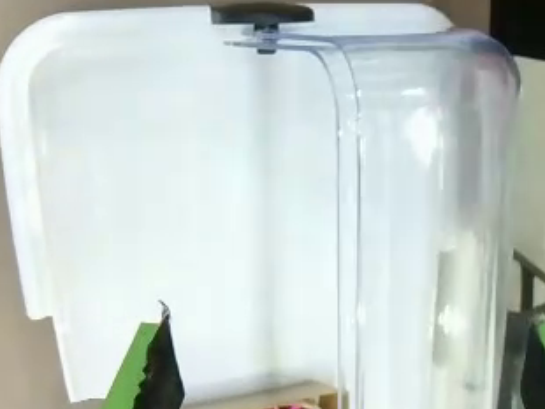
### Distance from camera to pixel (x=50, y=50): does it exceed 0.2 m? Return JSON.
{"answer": true}

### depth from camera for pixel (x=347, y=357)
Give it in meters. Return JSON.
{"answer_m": 0.485}

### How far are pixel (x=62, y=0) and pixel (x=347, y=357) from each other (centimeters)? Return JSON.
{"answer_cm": 33.0}

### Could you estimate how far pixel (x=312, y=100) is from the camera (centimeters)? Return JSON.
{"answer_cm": 41.6}

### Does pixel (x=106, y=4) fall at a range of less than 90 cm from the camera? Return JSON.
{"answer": true}

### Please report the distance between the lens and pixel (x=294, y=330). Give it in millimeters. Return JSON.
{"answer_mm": 463}

